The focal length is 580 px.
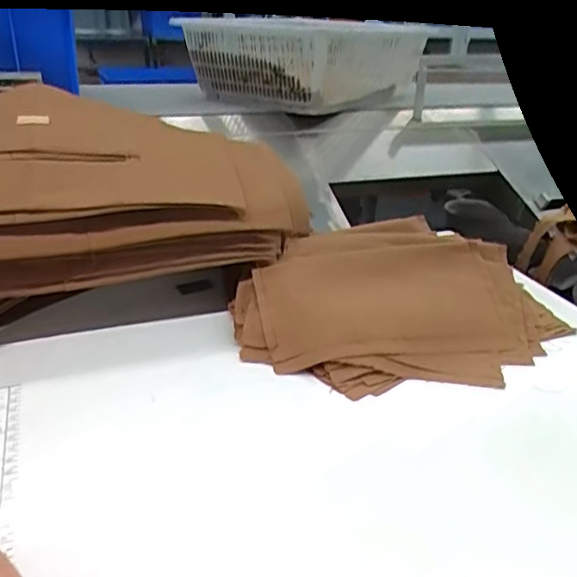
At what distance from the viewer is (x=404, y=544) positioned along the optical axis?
416mm

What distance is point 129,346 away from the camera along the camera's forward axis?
0.456m

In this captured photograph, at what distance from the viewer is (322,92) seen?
0.943 meters

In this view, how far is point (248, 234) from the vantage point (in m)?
0.504

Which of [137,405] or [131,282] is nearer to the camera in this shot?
[137,405]

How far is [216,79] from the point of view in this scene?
1032mm

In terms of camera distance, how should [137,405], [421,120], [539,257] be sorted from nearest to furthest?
1. [137,405]
2. [539,257]
3. [421,120]

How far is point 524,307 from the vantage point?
1.653 ft

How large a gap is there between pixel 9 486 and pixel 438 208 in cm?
197.6

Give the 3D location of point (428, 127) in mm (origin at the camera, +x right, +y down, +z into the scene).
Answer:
(261, -300, 1076)

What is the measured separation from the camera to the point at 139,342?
18.21 inches

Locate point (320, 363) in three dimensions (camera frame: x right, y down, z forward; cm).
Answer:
(2.4, 5.7, 43.3)

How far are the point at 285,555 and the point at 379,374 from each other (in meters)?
0.146

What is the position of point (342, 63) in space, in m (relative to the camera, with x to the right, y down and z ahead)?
(0.087, -0.365, 0.934)

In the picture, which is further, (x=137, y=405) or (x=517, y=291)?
(x=517, y=291)

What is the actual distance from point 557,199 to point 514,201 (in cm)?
6.9

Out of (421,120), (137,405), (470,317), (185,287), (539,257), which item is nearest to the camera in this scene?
(137,405)

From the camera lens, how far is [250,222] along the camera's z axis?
0.504 metres

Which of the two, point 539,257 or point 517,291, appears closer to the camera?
point 517,291

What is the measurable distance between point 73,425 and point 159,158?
0.905 feet

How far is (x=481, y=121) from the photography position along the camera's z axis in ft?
3.717

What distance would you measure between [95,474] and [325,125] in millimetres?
761

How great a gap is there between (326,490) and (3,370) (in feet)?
0.823
